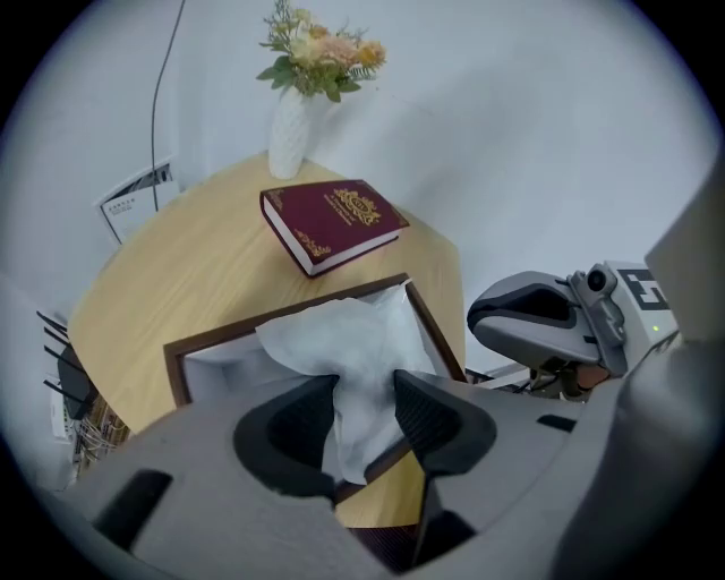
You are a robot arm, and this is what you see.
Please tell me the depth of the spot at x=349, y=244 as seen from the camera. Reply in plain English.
It's roughly 226 mm from the lens.
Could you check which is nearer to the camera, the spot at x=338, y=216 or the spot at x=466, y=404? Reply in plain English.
The spot at x=466, y=404, by the look of it.
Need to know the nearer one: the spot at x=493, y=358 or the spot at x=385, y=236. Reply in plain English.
The spot at x=385, y=236, it seems.
